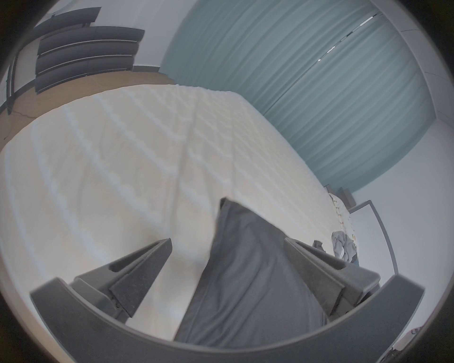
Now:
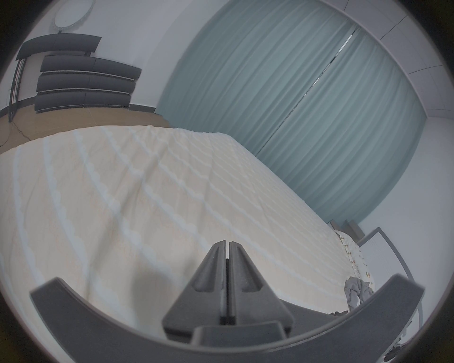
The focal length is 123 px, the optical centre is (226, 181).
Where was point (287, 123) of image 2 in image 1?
[296, 87]
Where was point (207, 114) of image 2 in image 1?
[215, 72]
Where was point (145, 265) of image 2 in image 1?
[209, 172]
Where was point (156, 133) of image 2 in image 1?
[185, 91]
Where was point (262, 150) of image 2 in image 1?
[270, 110]
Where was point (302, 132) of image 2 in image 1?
[309, 97]
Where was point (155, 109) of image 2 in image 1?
[159, 68]
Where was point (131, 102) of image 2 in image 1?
[135, 63]
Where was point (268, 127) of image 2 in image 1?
[277, 89]
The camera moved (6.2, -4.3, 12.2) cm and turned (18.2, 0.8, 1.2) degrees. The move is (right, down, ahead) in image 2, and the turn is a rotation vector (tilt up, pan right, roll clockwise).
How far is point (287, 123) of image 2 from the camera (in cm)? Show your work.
Same point in image 1: (296, 87)
Lens distortion: too large to triangulate
Depth ~ 111.2 cm
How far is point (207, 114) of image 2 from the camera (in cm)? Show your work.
Same point in image 1: (215, 72)
Lens distortion: too large to triangulate
Depth ~ 137.0 cm
